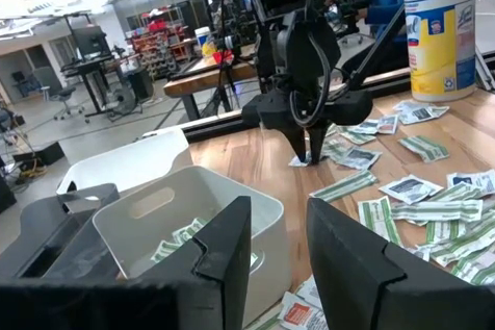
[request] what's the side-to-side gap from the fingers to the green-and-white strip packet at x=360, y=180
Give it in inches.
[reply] It comes to 5.3 inches right.
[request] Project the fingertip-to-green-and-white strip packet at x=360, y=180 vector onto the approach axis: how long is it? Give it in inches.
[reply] 12.8 inches or so.
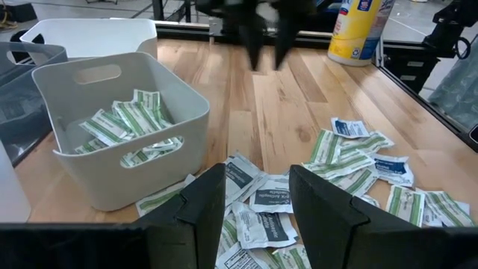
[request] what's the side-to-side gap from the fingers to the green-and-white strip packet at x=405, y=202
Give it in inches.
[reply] It comes to 6.8 inches right.
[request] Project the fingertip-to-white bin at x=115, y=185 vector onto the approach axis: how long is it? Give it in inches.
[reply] 3.5 inches or so.
